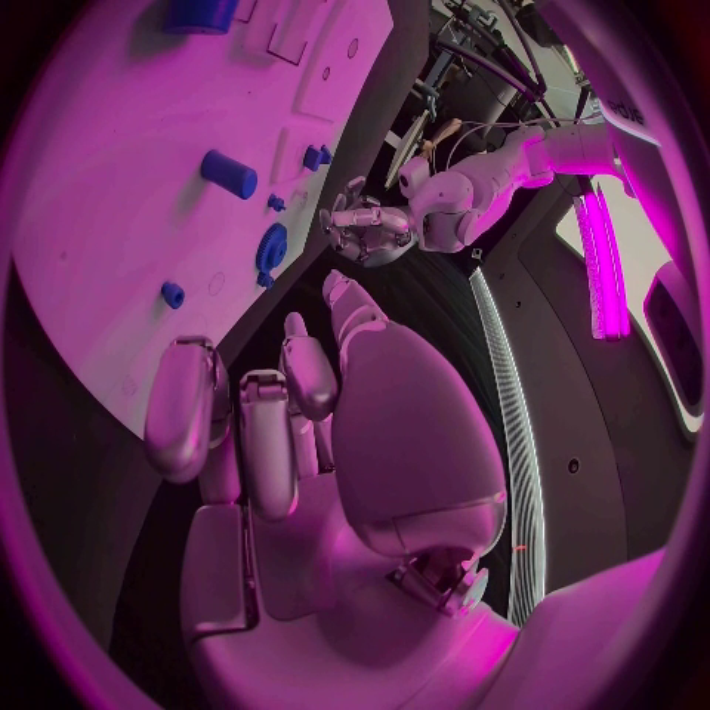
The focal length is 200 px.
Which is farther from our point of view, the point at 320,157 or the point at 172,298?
the point at 320,157

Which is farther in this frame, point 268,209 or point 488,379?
point 488,379

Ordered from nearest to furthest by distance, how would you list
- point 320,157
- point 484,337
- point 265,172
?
1. point 265,172
2. point 320,157
3. point 484,337

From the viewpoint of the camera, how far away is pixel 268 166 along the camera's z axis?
0.16 meters

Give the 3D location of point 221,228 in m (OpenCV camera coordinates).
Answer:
(-0.114, -0.090, 0.143)

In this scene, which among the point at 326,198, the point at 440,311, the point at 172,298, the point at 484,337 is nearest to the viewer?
the point at 172,298

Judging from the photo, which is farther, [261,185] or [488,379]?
[488,379]

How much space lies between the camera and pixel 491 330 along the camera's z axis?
6.987 feet

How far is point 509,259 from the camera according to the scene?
2.10m

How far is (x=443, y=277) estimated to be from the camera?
205.0 cm

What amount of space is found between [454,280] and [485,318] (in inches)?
23.54

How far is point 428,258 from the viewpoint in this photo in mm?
2051

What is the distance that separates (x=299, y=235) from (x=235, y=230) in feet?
0.70

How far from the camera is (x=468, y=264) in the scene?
2.75 meters

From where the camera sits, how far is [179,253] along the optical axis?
109 mm

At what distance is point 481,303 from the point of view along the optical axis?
2.45 meters

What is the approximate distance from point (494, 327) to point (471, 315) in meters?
0.39

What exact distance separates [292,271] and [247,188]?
0.38 m

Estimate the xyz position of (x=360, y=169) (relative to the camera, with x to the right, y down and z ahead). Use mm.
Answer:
(33, -444, 500)

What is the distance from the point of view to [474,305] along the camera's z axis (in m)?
2.39

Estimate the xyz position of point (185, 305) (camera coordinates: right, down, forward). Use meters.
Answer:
(-0.147, -0.035, 0.142)

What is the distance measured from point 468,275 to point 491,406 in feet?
6.87

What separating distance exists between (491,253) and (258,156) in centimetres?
348.6
